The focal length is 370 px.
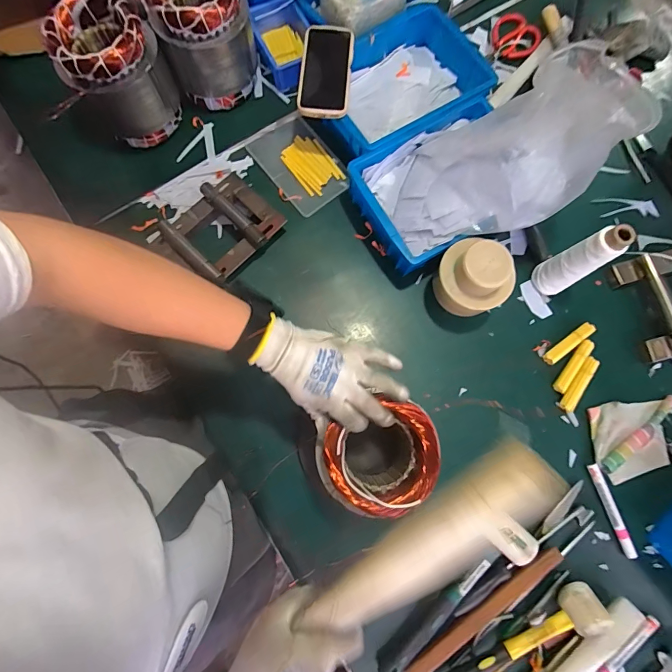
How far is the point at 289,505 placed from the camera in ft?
1.846

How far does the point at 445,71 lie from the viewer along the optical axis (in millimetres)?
713

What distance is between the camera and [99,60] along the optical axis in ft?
1.740

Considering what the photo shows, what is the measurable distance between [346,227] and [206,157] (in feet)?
0.955

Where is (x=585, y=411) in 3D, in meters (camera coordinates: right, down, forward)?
(0.410, 0.125, 0.613)

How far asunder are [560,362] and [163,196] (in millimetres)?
738

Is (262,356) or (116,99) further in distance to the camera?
(116,99)

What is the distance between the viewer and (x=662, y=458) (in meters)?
0.586

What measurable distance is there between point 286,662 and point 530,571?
1.321 feet

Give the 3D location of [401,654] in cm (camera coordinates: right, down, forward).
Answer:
(9.2, 44.8, 51.9)

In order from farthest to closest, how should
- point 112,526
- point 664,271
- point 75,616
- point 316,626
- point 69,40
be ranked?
1. point 664,271
2. point 69,40
3. point 316,626
4. point 112,526
5. point 75,616

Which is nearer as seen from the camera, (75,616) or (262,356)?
(75,616)

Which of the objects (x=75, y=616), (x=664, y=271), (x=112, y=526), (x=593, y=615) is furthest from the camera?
(x=664, y=271)

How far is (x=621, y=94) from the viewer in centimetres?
39.5

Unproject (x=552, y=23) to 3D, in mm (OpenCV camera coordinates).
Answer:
(422, -609, 736)

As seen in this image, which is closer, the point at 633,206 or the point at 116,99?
the point at 116,99

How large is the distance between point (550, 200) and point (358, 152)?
0.299m

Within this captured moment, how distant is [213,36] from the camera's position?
58.7 centimetres

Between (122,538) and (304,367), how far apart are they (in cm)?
21.7

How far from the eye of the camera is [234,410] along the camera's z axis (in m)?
0.611

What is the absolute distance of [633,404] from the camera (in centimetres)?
61.4

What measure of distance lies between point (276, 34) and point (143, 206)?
434 millimetres

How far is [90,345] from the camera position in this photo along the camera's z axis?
1.409 metres
